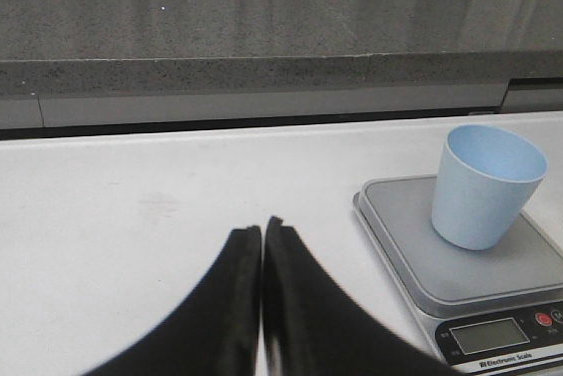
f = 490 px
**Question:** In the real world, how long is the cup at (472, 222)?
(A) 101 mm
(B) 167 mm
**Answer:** A

